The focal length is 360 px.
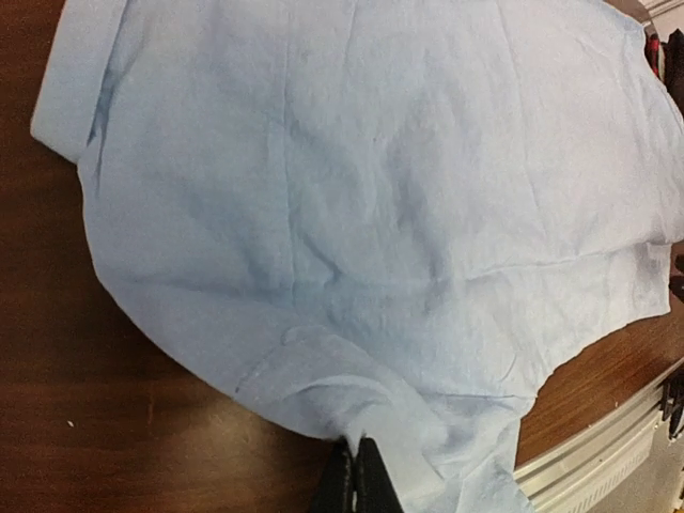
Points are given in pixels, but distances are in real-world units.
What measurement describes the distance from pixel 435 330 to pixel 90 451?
213 mm

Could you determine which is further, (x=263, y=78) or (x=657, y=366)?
(x=657, y=366)

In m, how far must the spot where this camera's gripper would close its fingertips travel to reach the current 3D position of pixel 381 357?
0.101

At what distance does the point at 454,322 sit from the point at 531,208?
0.110m

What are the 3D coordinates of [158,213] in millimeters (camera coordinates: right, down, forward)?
(-93, -26, 157)

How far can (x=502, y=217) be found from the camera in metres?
0.231

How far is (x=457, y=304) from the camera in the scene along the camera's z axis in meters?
0.215

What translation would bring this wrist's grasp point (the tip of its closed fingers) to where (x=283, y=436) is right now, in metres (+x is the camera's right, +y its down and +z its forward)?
(-0.038, 0.041, 0.090)

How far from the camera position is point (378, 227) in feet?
0.655

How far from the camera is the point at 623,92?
31.8cm

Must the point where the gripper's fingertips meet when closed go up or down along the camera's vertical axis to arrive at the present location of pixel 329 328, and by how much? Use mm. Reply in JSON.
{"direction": "up", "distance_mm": 21}

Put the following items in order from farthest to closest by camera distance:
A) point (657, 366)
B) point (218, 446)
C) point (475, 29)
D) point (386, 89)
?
point (657, 366) > point (475, 29) > point (386, 89) > point (218, 446)

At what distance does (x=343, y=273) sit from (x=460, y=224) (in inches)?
3.17

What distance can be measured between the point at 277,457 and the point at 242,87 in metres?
0.206

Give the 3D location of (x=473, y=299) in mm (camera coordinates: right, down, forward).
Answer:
(79, 21, 221)

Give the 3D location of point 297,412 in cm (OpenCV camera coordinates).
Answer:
(-2.3, 6.4, 14.9)

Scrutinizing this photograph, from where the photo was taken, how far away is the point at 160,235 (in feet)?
0.512

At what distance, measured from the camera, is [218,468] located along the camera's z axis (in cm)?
16.9

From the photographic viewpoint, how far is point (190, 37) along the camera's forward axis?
6.23 inches

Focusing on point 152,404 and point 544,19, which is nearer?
point 152,404

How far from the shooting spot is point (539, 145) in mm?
252

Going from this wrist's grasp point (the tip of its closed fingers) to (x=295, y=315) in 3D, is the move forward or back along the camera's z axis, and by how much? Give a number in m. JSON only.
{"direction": "forward", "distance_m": 0.082}

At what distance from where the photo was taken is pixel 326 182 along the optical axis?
0.621 feet

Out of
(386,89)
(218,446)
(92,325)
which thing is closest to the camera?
(92,325)

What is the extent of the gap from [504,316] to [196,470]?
0.218 meters

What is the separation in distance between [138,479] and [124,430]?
31 mm
